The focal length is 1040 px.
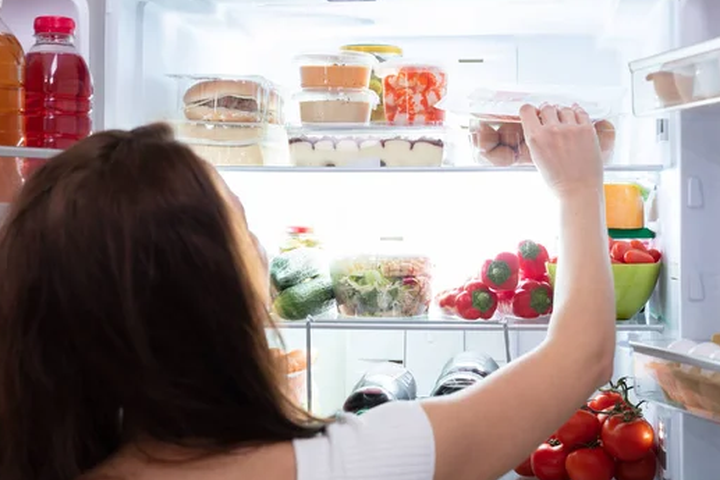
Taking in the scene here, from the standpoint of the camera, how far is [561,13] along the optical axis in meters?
2.35

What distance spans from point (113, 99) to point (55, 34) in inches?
9.1

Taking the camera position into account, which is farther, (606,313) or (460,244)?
(460,244)

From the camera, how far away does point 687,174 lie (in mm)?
2008

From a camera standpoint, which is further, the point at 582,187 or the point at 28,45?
the point at 28,45

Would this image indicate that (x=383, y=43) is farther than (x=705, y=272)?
Yes

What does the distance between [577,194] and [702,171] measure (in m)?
0.78

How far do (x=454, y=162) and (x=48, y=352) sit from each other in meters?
1.38

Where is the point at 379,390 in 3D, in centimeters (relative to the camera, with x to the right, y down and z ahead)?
(4, 32, 223)

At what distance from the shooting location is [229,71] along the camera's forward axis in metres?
2.60

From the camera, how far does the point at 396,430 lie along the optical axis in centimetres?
109

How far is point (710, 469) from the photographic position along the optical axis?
2.01 metres

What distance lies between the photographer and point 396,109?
89.2 inches

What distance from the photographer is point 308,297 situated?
7.56ft

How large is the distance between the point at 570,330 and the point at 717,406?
614mm

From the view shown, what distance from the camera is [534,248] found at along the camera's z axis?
2292 millimetres

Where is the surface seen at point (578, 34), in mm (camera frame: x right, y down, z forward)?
(529, -498, 2516)

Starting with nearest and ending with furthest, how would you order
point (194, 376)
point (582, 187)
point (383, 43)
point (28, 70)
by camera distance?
point (194, 376) < point (582, 187) < point (28, 70) < point (383, 43)

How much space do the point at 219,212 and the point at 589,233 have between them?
0.50 m

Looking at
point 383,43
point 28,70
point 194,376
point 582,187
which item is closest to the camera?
point 194,376

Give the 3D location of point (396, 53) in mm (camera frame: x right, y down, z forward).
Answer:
(85, -439, 2449)

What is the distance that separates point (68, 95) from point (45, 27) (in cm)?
13

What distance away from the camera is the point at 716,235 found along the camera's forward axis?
201 cm
